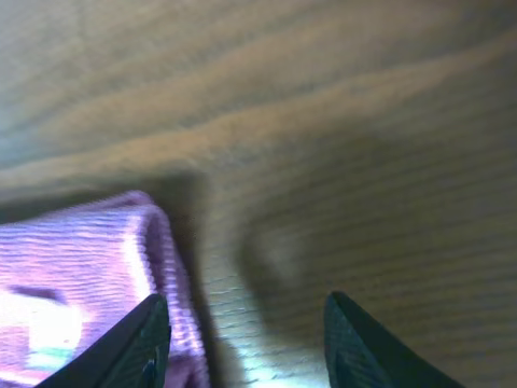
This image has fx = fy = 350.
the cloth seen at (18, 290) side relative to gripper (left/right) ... Left
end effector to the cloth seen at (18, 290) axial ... 3.2 centimetres
